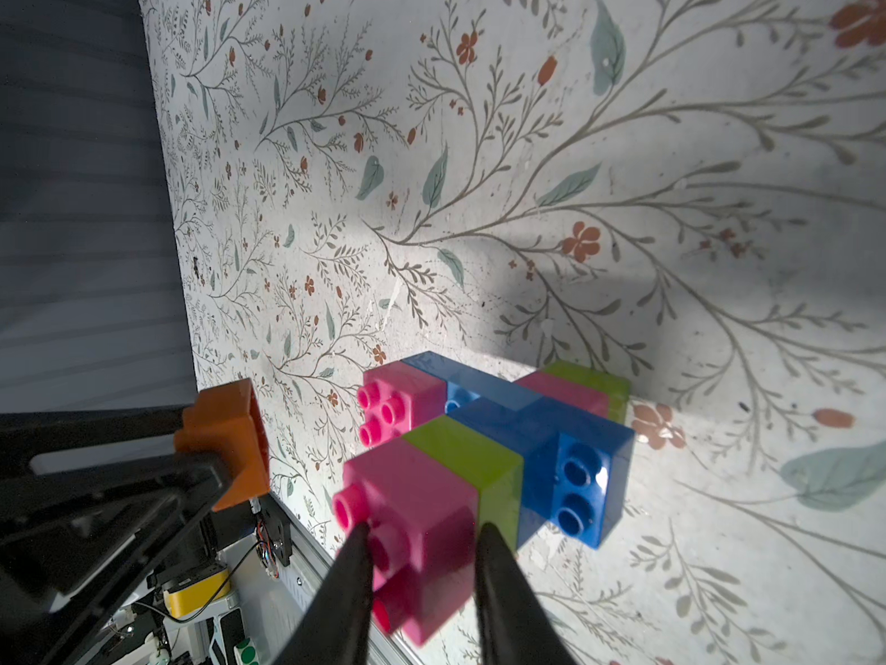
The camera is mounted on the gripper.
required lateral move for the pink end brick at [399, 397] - left
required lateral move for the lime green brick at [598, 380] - right
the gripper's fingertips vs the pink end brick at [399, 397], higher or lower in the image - lower
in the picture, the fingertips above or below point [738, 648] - above
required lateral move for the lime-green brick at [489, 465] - right
